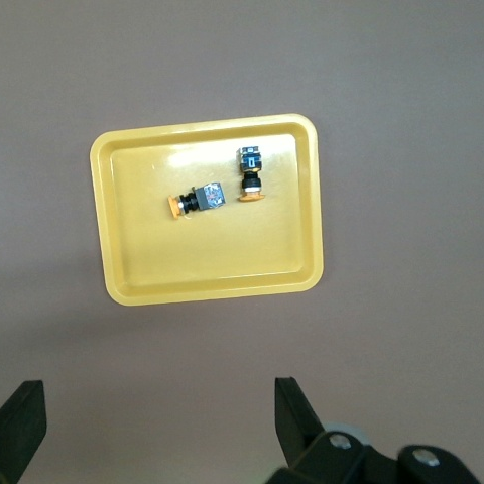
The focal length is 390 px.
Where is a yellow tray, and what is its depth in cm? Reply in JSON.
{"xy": [238, 249], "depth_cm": 61.4}
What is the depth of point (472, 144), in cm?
57.8
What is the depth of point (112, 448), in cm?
66.9
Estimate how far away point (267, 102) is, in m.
0.58
